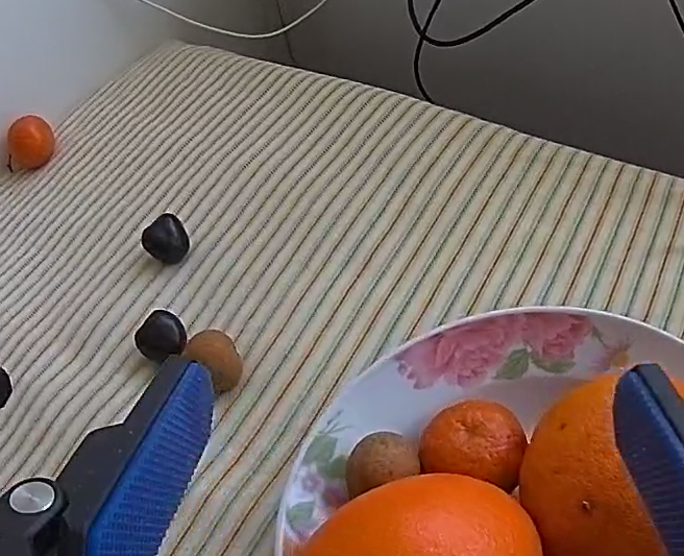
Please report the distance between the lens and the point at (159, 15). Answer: around 49.3 centimeters
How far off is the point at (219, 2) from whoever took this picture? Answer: around 54.0 centimeters
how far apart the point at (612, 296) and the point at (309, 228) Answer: around 15.5 centimeters
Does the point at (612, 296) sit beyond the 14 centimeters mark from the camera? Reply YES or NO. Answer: YES
